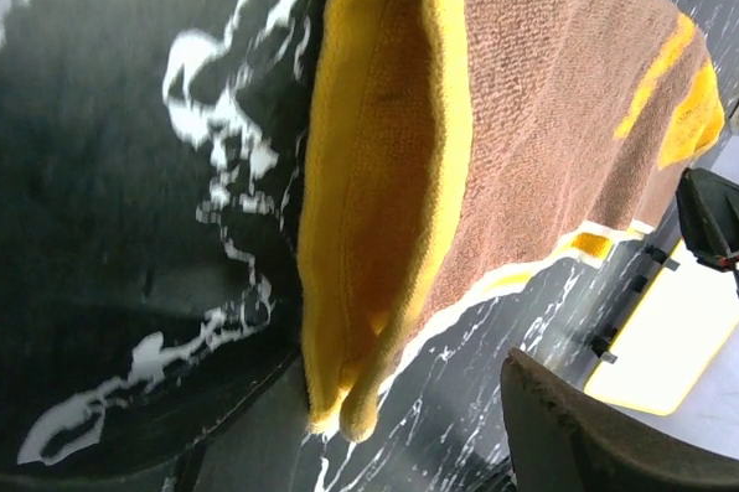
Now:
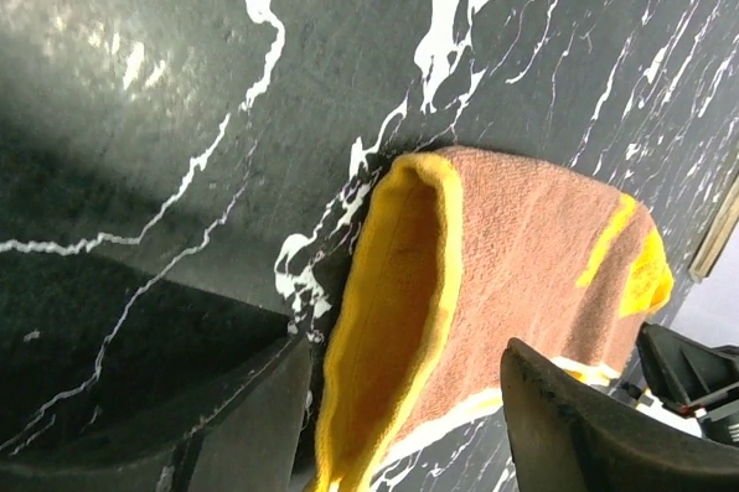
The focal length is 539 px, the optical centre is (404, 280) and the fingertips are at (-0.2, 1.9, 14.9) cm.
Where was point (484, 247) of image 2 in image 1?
[503, 82]
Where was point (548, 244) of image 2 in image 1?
[584, 81]
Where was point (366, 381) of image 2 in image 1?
[358, 271]
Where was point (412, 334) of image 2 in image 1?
[412, 210]
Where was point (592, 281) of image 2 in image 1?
[631, 131]
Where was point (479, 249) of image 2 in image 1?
[496, 86]
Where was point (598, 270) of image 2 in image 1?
[639, 117]
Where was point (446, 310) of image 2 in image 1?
[454, 180]
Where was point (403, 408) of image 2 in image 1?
[410, 311]
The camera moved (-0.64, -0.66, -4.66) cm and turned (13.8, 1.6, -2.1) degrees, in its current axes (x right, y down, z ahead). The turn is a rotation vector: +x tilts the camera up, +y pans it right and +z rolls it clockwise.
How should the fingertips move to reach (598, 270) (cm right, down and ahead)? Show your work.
Match in image 1: (639, 117)
Lens distortion: small, but the shift is too small to rely on once the turn is undone
Estimated depth ≈ 32.9 cm
Right of the camera = (x − centre x) × depth ÷ focal length = (598 − 404) × 32.9 ÷ 539 = 11.8 cm
Down from the camera = (y − centre y) × depth ÷ focal length = (270 − 280) × 32.9 ÷ 539 = -0.6 cm
Offset = (right, down, depth) − fingertips = (11.8, -0.6, 32.9) − (-0.2, 1.9, 14.9) = (12.0, -2.5, 18.0) cm
Between the fingers? no
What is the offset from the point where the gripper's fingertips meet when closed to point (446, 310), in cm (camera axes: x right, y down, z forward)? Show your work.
Match in image 1: (454, 180)
Lens distortion: small
With the camera's turn undone = (454, 180) rotated by (-13.8, -1.6, 2.1) degrees = (439, 313)
Parallax in x = 439 − 446 = -7 px, too small to triangulate
Estimated depth ≈ 15.9 cm
Right of the camera = (x − centre x) × depth ÷ focal length = (446 − 404) × 15.9 ÷ 539 = 1.2 cm
Down from the camera = (y − centre y) × depth ÷ focal length = (310 − 280) × 15.9 ÷ 539 = 0.9 cm
Offset = (right, down, depth) − fingertips = (1.2, 0.9, 15.9) − (-0.2, 1.9, 14.9) = (1.4, -1.0, 1.0) cm
Between the fingers? maybe
